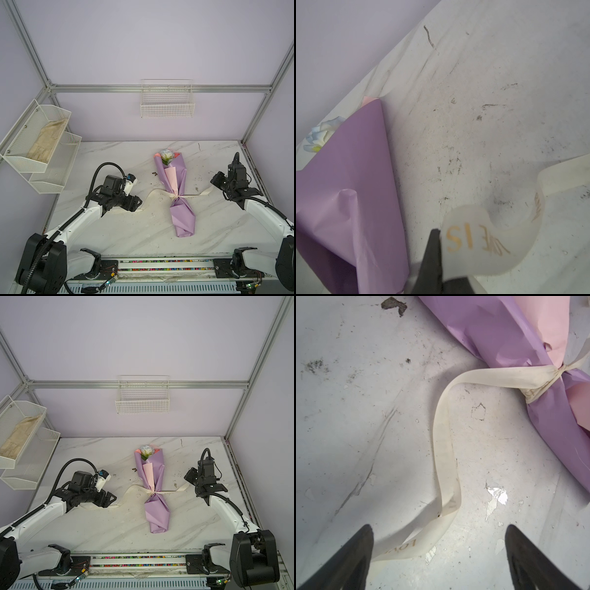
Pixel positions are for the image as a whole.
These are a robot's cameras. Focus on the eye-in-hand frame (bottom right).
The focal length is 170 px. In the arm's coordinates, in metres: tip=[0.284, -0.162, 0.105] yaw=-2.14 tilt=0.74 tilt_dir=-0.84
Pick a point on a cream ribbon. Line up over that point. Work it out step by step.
Cream ribbon: pixel (443, 438)
Where the gripper would land: (420, 511)
Error right in the image ≈ 0.026 m
Error up in the image ≈ 0.077 m
Image right, in the arm's axes = (cos(yaw), sin(yaw)) = (cos(-2.14), sin(-2.14)) = (-0.539, -0.842)
Image up, in the arm's axes = (-sin(yaw), cos(yaw)) = (0.842, -0.539)
Move = error right × image right + error up × image up = 0.026 × (-0.539, -0.842) + 0.077 × (0.842, -0.539) = (0.051, -0.063) m
Target = tip + move = (0.284, -0.162) + (0.051, -0.063) = (0.335, -0.225) m
Length of the move = √(0.051² + (-0.063)²) = 0.081 m
Lined up already (within 0.02 m)? 0.081 ≥ 0.02, so no
